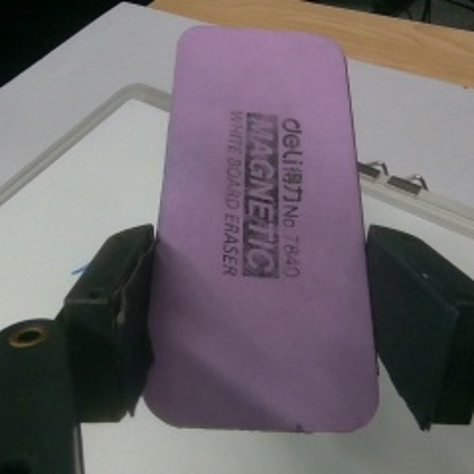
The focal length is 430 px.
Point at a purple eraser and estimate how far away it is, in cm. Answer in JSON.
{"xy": [265, 366], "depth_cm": 8.6}
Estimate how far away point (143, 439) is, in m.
0.199
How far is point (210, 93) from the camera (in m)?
0.113
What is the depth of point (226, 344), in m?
0.088
